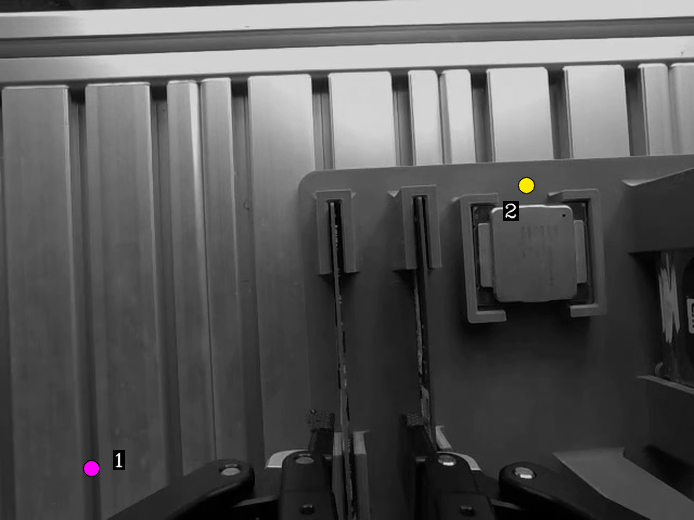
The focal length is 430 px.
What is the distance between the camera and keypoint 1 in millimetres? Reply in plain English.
From where the picture was taken, keypoint 1 is about 203 mm away.
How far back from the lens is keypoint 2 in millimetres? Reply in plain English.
The depth of keypoint 2 is 206 mm.
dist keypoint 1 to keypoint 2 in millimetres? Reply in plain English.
The estimated distance from keypoint 2 to keypoint 1 is 250 mm.
